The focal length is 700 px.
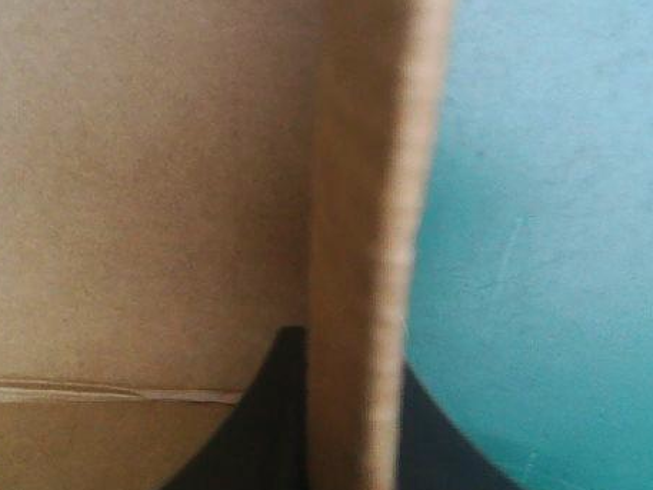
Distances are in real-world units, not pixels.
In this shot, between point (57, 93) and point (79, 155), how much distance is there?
0.56 inches

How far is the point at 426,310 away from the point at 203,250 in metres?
0.055

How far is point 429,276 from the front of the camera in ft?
0.557

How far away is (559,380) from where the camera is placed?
177 millimetres

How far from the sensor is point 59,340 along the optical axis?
174 mm

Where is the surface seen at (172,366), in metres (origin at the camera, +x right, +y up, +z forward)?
(-0.038, -0.030, 0.176)

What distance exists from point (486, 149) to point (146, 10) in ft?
0.267

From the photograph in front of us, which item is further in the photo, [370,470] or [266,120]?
[266,120]

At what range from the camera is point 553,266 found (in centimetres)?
16.8

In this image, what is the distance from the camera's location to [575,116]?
6.21 inches

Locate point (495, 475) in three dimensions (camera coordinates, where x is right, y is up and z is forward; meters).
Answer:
(0.018, -0.025, 0.078)

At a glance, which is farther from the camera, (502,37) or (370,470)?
(502,37)

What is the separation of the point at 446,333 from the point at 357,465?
0.335 feet

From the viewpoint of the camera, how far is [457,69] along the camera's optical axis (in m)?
0.155

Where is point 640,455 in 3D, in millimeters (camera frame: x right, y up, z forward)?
(79, -52, 183)

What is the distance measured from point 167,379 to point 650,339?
11.7cm

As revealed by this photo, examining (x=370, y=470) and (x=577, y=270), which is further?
(x=577, y=270)

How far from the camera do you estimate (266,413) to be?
0.091m

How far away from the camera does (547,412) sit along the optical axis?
180 millimetres

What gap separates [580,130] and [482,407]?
72mm

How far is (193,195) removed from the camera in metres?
0.162
